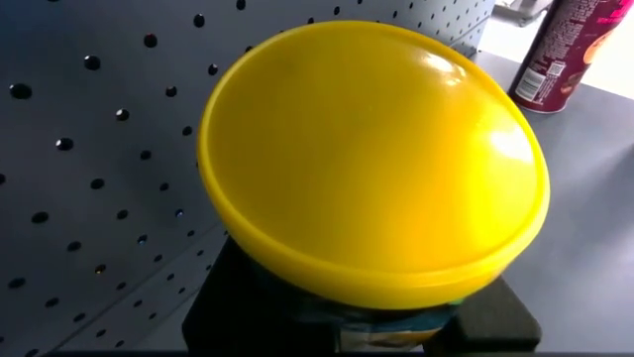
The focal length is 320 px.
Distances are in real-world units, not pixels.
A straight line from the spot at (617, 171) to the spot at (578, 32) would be 142 mm long.
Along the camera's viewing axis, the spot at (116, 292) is 207 mm out.
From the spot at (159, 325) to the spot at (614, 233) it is 380 mm.
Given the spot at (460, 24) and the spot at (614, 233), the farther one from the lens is the spot at (460, 24).
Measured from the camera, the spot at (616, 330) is 222 mm away.
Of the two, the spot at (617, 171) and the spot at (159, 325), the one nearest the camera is the spot at (159, 325).
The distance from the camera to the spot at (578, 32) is 311 mm.
